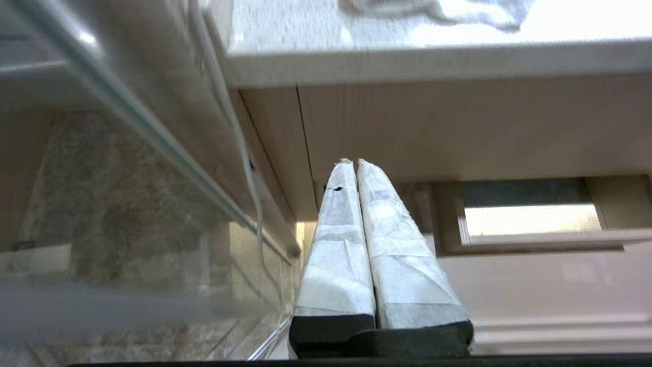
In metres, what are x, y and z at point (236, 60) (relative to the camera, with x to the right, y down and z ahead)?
(-0.065, -0.096, 0.240)

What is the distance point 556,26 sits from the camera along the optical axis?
0.243 meters

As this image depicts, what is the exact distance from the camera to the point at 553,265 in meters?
0.721

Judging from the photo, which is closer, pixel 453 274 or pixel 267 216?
pixel 267 216

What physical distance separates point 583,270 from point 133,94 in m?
0.902

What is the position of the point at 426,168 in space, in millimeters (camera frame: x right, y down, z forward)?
(162, -34, 517)

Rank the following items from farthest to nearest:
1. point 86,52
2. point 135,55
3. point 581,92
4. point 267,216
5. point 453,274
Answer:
point 453,274, point 267,216, point 581,92, point 135,55, point 86,52

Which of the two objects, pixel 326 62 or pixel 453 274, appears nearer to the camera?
pixel 326 62

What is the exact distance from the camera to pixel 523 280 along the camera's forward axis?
0.710 meters

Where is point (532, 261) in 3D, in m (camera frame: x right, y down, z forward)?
(0.467, 0.162, 0.723)

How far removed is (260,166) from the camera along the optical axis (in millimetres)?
401

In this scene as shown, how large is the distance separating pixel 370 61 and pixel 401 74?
0.031 m

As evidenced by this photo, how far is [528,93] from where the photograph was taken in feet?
1.067

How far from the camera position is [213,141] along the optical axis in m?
0.317

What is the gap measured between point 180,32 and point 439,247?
2.186 feet

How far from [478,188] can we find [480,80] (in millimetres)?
553

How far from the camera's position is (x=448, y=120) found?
37.3cm

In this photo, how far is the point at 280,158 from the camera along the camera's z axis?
0.454 m

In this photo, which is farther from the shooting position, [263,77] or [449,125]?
[449,125]

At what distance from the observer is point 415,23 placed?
242 mm

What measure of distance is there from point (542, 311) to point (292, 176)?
0.617 m

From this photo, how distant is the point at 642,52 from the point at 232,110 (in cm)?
32.9

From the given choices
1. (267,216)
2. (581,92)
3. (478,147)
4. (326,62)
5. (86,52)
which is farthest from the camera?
(267,216)
